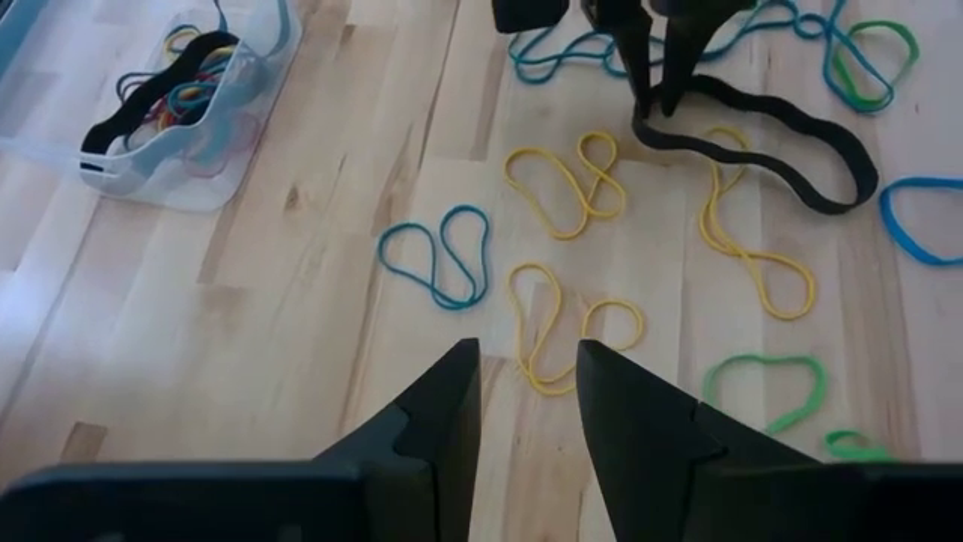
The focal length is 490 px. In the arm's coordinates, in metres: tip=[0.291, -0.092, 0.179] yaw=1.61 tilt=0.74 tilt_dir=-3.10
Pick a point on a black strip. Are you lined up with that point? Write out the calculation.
Black strip: pixel (122, 125)
Going straight down, the gripper lands at: (508, 431)
Error right in the picture ≈ -0.268 m
Error up in the picture ≈ 0.206 m
Picture right, in the arm's axes = (cos(yaw), sin(yaw)) = (cos(1.61), sin(1.61)) = (-0.039, 0.999)
Picture up, in the arm's axes = (-sin(yaw), cos(yaw)) = (-0.999, -0.039)
Move = error right * picture right + error up * picture up = -0.268 * (-0.039, 0.999) + 0.206 * (-0.999, -0.039) = (-0.195, -0.276) m
Goal = tip + move = (0.291, -0.092) + (-0.195, -0.276) = (0.096, -0.368) m
Length of the move = sqrt((-0.195)^2 + (-0.276)^2) = 0.338 m
Lined up (within 0.02 m)? 0.338 >= 0.02, so no
